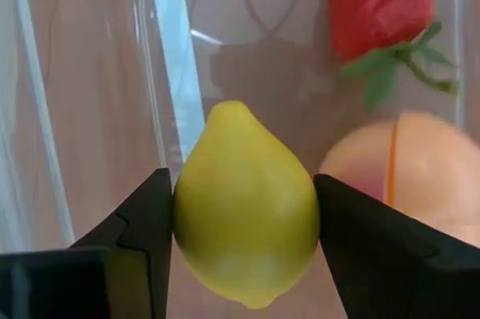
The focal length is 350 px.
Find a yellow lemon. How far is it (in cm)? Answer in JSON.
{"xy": [247, 214], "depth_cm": 8.4}
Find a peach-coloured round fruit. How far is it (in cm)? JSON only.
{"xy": [418, 177], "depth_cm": 10.1}
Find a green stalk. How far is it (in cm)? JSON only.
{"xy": [419, 73], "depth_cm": 13.1}
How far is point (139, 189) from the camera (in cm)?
9.0
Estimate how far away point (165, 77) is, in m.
0.14
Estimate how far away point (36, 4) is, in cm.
14.4
